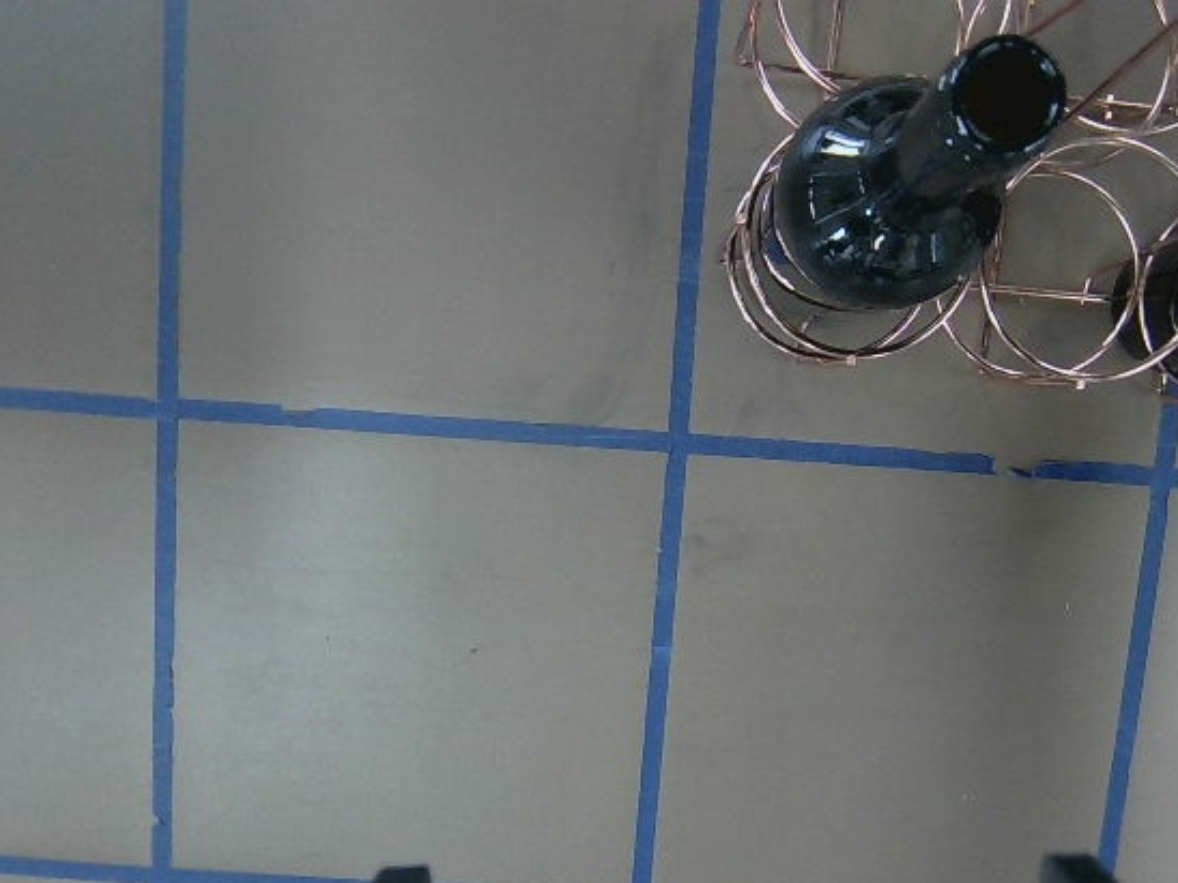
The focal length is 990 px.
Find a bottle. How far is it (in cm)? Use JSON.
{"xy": [893, 177], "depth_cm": 27.2}
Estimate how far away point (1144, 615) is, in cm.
49.3
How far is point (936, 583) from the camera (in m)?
0.490
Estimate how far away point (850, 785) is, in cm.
50.3
